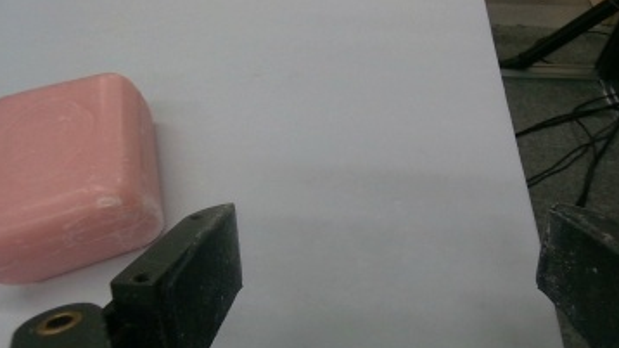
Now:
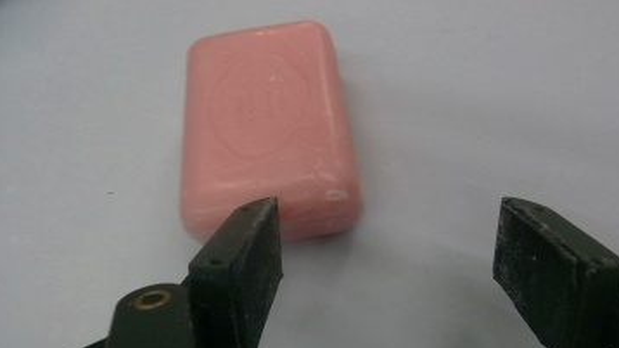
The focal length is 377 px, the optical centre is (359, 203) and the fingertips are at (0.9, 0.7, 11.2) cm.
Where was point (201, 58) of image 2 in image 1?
out of view
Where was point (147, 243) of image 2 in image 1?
out of view
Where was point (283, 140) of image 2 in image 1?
[62, 164]
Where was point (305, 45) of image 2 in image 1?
[99, 90]
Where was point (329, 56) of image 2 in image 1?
[126, 97]
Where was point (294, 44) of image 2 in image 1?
[89, 90]
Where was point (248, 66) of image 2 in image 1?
[40, 113]
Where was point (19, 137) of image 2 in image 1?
out of view
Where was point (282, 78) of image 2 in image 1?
[71, 117]
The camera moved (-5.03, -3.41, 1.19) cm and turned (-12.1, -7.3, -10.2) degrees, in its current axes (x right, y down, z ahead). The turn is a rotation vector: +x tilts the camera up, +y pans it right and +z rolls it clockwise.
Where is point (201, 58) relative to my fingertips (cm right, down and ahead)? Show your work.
Same point in image 1: out of view, so can't triangulate
Depth by eye ≈ 12.6 cm
Right of the camera = (x - centre x) * depth / focal length = (201 - 359) * 12.6 / 377 = -5.3 cm
Down from the camera = (y - centre y) * depth / focal length = (58 - 203) * 12.6 / 377 = -4.8 cm
Offset = (right, down, depth) - fingertips = (-5.3, -4.8, 12.6) - (0.9, 0.7, 11.2) = (-6.2, -5.5, 1.4) cm
Between the fingers? no
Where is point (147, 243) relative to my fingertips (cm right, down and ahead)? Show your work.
Same point in image 1: out of view, so can't triangulate
Depth by eye ≈ 12.9 cm
Right of the camera = (x - centre x) * depth / focal length = (147 - 359) * 12.9 / 377 = -7.3 cm
Down from the camera = (y - centre y) * depth / focal length = (243 - 203) * 12.9 / 377 = 1.4 cm
Offset = (right, down, depth) - fingertips = (-7.3, 1.4, 12.9) - (0.9, 0.7, 11.2) = (-8.2, 0.7, 1.7) cm
Between the fingers? no
